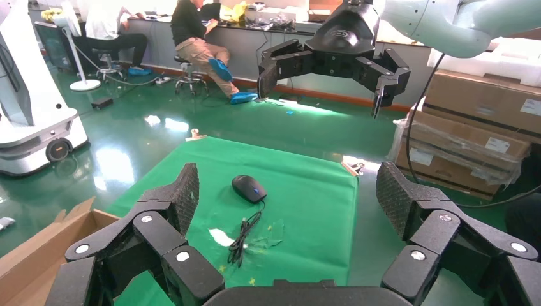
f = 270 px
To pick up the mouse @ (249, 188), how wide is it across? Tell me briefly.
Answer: Close to 0.055 m.
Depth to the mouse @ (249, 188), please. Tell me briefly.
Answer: About 0.656 m from the camera.
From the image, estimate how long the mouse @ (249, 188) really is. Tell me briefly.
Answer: Around 0.085 m long.
